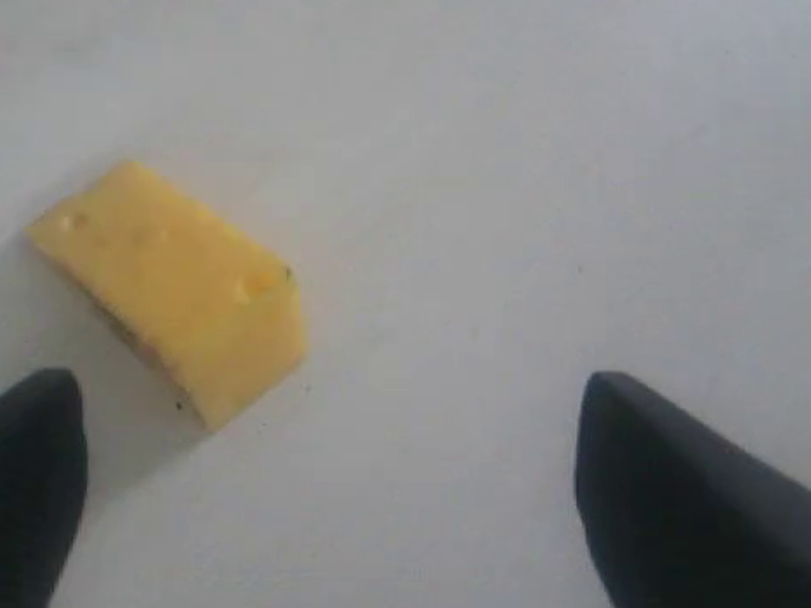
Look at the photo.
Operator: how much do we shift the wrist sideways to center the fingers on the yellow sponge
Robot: Left: 4.0 centimetres
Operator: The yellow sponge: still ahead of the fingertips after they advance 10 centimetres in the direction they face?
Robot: Nope
